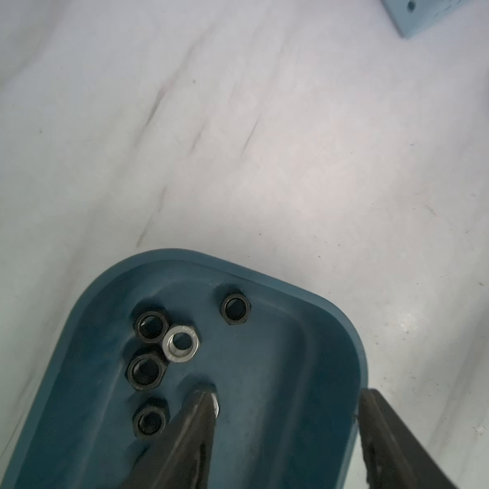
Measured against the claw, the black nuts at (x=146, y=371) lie left.
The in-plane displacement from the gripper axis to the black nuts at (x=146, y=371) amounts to 8.8 cm to the left and 6.5 cm down.
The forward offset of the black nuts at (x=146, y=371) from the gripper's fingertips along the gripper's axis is 6.6 cm.
